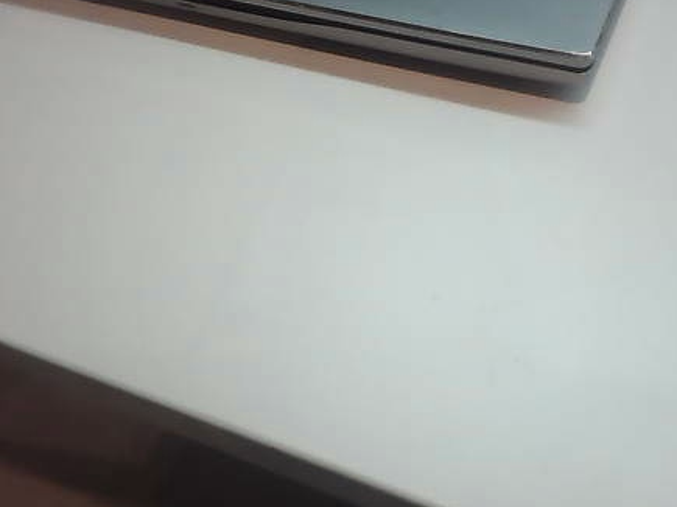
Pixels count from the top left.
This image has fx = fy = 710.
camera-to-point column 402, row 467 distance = 17.7 cm.
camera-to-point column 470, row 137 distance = 24.2 cm.
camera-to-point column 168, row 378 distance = 20.3 cm.
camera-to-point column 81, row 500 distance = 96.5 cm.
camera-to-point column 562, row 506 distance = 16.5 cm.
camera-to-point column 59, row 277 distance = 23.1 cm.
